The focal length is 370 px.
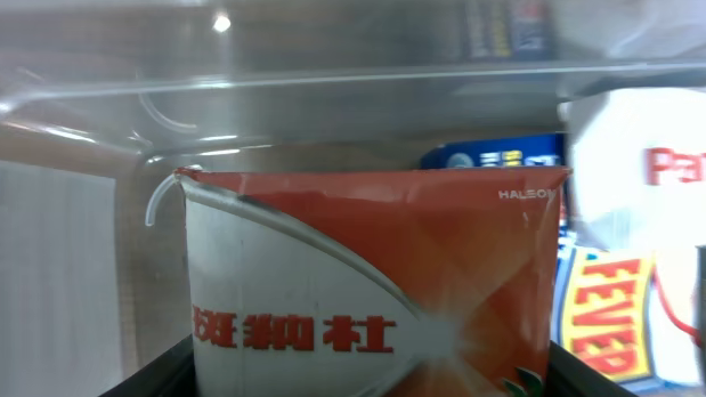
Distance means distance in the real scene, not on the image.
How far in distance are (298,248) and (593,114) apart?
0.366ft

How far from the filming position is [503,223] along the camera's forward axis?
0.059m

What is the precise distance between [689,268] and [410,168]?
11.2 cm

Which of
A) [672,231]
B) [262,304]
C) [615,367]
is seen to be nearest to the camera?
[262,304]

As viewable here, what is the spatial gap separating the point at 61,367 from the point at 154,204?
7.2 centimetres

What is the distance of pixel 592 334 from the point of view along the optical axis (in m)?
0.134

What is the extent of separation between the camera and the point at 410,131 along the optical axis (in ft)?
0.508

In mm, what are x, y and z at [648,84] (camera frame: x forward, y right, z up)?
(121, 99, 38)

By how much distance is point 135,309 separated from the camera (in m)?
0.147

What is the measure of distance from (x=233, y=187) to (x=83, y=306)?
0.127 meters

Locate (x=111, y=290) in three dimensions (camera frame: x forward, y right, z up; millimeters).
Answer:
(146, -96, -36)

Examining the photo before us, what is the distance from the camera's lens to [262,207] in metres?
0.061

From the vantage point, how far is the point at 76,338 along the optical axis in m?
0.144

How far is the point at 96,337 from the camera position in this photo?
14.5 cm

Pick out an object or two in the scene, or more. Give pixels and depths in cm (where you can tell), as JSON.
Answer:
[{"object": "blue box", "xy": [492, 158], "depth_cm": 13.1}, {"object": "clear walls", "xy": [332, 84]}, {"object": "Panadol box", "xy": [650, 164], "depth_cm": 11.3}]

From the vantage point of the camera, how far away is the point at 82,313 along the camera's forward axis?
0.145m

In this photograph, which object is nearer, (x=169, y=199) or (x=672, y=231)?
(x=672, y=231)
